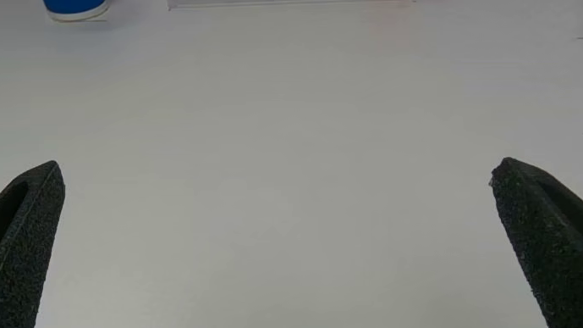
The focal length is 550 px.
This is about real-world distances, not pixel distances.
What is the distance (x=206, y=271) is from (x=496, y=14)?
38.5cm

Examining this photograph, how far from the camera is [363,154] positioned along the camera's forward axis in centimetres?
35.6

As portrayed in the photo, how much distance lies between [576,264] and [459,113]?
12.21 inches

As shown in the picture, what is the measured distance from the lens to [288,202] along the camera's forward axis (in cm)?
32.0

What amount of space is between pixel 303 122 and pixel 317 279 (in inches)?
5.44

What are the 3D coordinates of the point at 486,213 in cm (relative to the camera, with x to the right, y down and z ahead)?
(10.8, 2.8, 31.4)

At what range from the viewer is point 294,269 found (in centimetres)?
28.0

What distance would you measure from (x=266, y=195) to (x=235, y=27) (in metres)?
0.233

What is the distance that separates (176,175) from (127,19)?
0.254 meters

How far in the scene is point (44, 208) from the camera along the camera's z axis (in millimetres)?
105

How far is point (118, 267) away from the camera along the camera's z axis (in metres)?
0.279

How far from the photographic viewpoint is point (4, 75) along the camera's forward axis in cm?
43.7

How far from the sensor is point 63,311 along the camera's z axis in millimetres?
256

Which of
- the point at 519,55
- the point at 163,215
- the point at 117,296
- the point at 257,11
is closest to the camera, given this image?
the point at 117,296

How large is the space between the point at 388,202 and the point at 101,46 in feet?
0.992

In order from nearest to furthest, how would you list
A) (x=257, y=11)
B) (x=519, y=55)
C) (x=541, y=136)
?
(x=541, y=136), (x=519, y=55), (x=257, y=11)

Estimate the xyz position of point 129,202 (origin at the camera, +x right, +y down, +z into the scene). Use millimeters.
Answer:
(-96, 23, 317)

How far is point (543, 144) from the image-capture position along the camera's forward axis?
364 mm

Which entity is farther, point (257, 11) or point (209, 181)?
point (257, 11)

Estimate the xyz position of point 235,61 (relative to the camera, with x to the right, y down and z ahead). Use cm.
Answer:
(-4.7, -8.4, 45.4)

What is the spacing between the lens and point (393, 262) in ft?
0.935

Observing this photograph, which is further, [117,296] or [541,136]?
[541,136]

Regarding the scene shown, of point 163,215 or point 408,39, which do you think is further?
point 408,39
